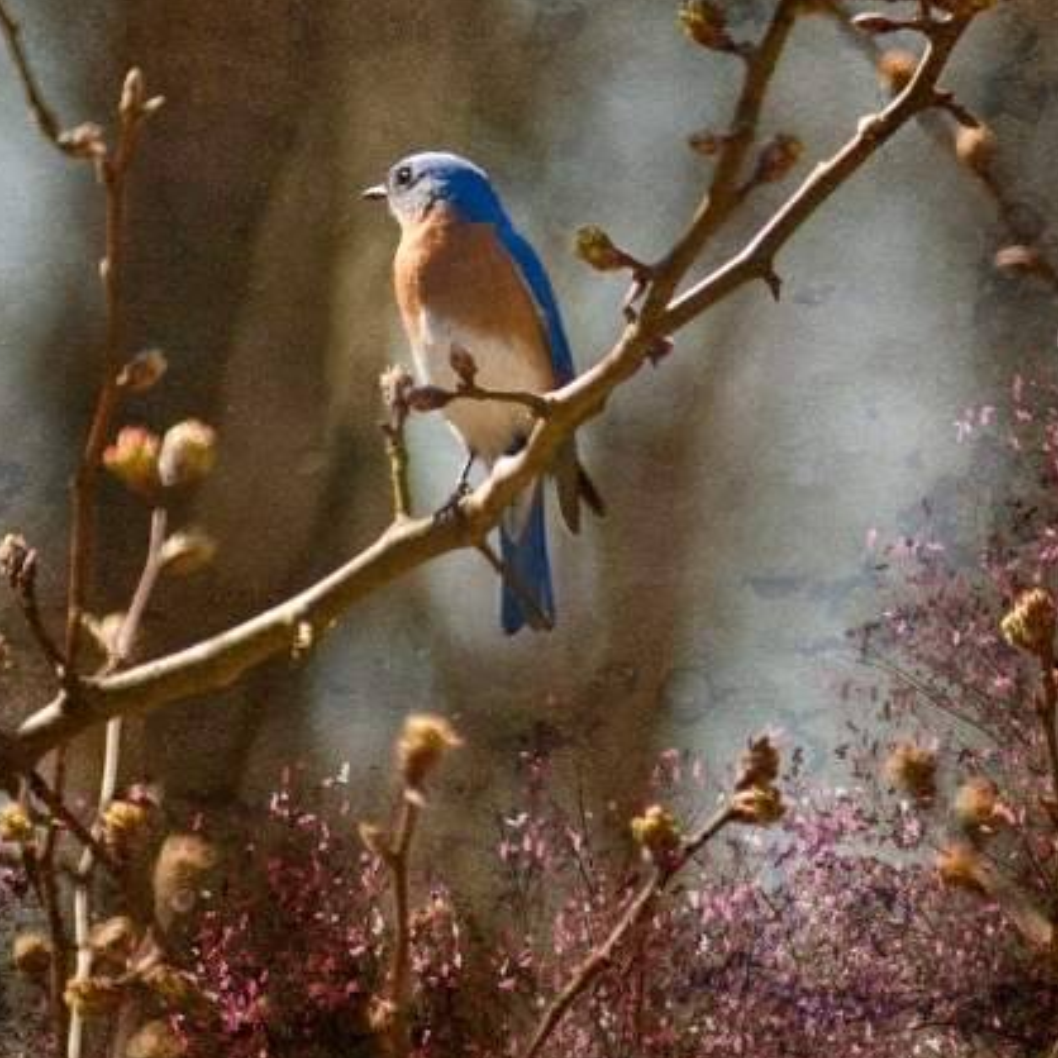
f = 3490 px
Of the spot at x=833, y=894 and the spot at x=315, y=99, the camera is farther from the spot at x=315, y=99.
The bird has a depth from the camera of 116 centimeters.
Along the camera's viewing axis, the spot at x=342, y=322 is 127 centimeters out.
